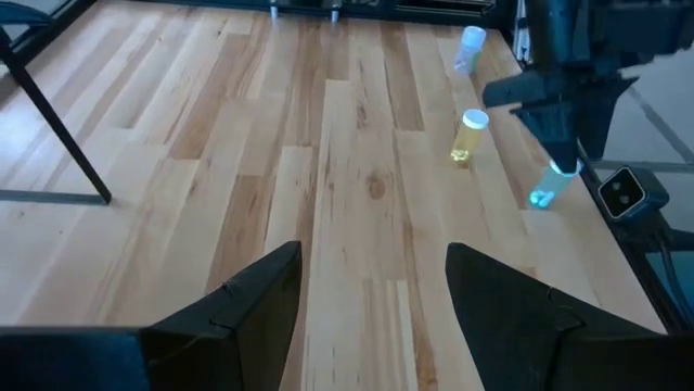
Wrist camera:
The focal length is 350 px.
The depth of the surface at column 493, row 21 is 64.4 centimeters.
Along the camera's viewing axis, the surface at column 416, row 235 is 35.2 centimeters out.
Relative to the camera, the surface at column 190, row 279 sits at a depth of 30.5 centimeters.
